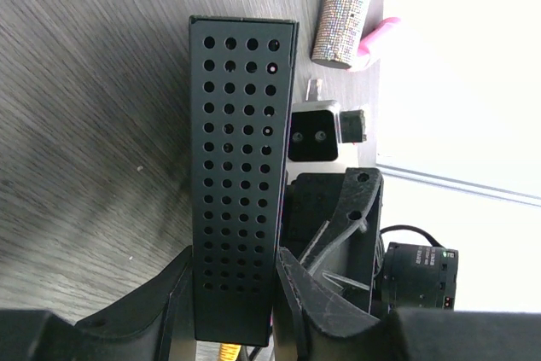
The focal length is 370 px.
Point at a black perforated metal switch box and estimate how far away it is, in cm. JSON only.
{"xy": [242, 47], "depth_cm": 9.5}
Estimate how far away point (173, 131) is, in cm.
19.1
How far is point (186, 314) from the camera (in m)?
0.101
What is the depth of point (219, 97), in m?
0.100
